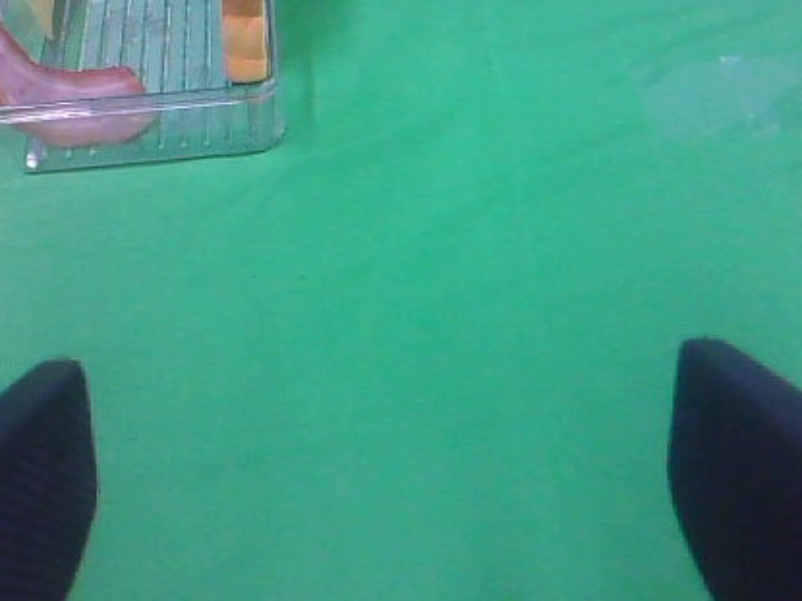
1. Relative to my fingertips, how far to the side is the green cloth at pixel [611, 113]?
right by 0.125 meters
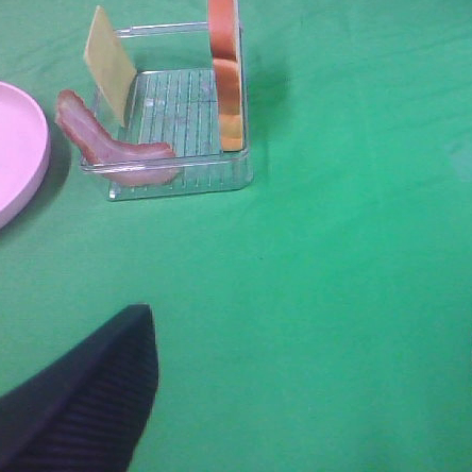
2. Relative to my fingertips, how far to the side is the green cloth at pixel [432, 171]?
right by 0.117 meters
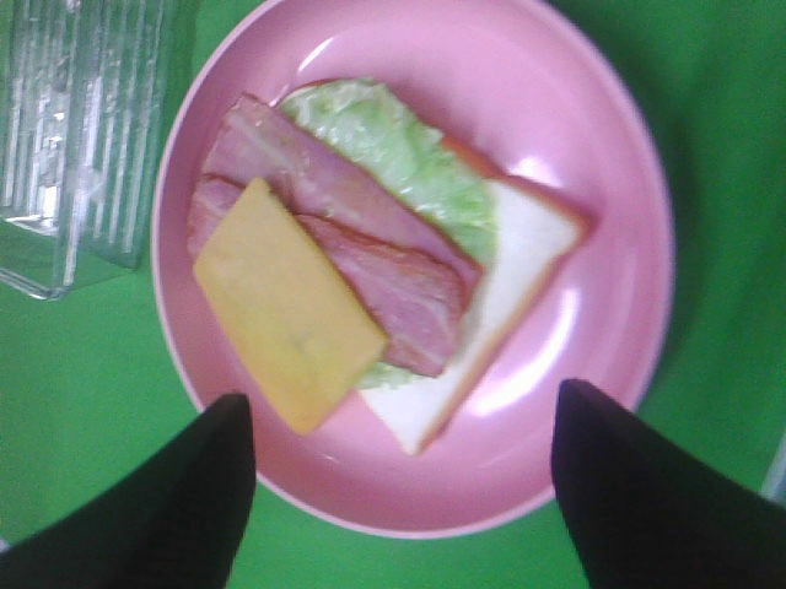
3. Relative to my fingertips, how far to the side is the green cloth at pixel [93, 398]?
left by 0.166 meters
